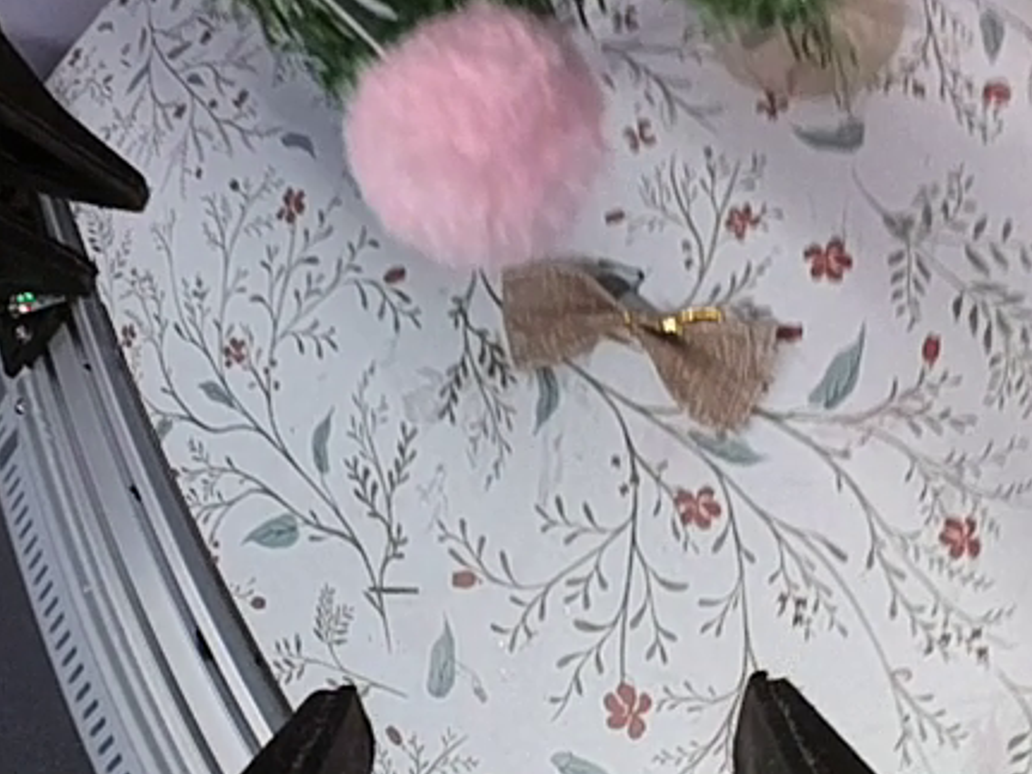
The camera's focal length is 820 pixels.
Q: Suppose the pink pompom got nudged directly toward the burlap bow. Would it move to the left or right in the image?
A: right
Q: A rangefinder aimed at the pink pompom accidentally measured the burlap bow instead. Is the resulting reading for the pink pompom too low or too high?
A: too high
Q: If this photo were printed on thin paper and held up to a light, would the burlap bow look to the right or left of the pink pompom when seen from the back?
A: left
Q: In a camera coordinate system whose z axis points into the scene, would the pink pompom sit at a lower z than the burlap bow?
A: yes
